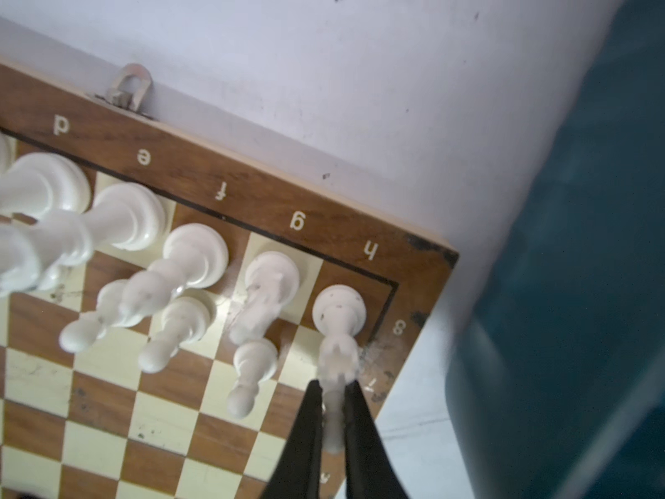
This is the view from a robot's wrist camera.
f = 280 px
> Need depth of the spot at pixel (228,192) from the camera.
I'd say 8.8 cm.
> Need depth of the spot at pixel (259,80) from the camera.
I'd say 9.1 cm.
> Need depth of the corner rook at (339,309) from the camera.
I'd say 8.8 cm.
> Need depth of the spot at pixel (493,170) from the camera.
I'd say 9.9 cm.
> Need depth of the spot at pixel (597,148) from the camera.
I'd say 6.9 cm.
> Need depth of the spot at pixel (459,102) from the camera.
I'd say 9.2 cm.
